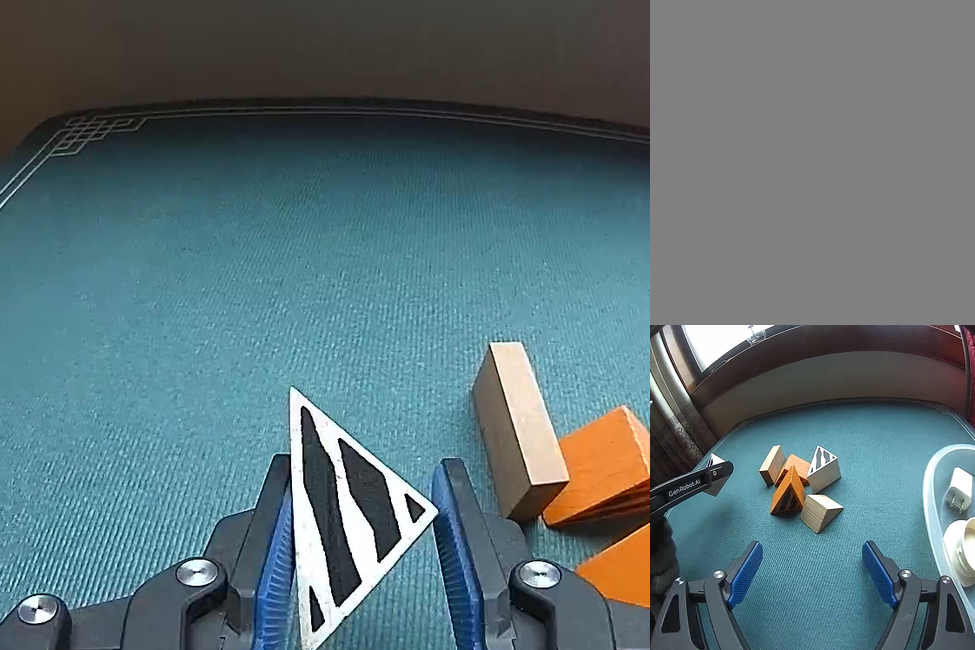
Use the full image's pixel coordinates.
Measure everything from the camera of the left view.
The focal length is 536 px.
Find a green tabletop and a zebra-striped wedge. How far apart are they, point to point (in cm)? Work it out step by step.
Green tabletop: pixel (189, 283), depth ≈ 25.3 cm
Zebra-striped wedge: pixel (351, 518), depth ≈ 9.9 cm
Gap across the image ≈ 10.2 cm
Depth gap = 25.3 − 9.9 = 15.4 cm
Straight-line distance = √(gap across the image² + depth gap²) = √(10.2² + 15.4²) = 18.5 cm
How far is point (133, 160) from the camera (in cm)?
34.7
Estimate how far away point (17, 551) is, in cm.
15.1
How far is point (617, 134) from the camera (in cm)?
39.9
